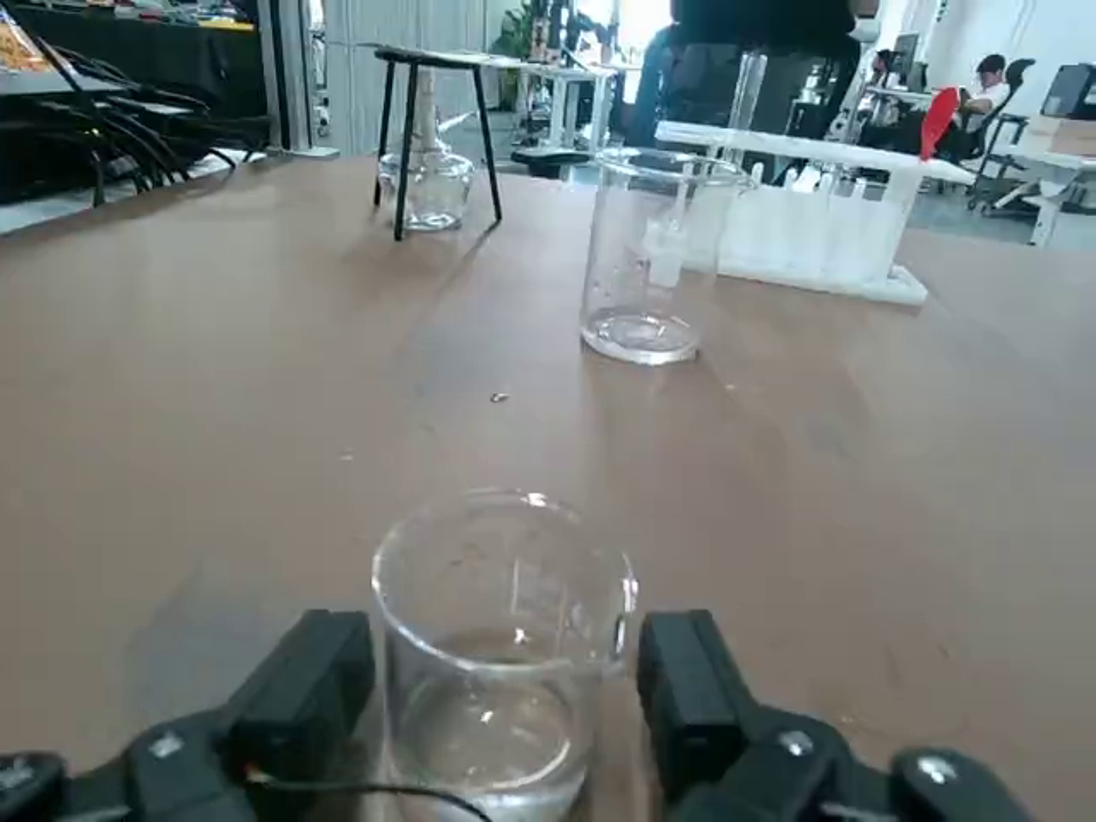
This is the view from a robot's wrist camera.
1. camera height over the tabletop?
It's 5.7 inches up.
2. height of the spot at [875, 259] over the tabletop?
Its height is 1.2 inches.
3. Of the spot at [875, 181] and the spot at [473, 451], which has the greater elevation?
The spot at [875, 181] is higher.
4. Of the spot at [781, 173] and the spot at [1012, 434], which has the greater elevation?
The spot at [781, 173] is higher.
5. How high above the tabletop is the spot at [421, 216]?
It's 0.6 inches up.
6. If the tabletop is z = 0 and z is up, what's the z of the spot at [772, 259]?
Its height is 0.6 inches.
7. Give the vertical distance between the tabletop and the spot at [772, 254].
It's 0.8 inches up.
